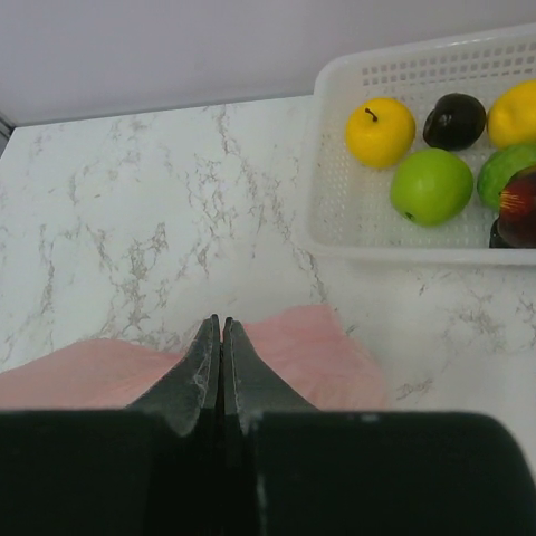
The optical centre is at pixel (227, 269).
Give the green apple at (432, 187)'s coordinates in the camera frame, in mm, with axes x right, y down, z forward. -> (205, -82, 434)
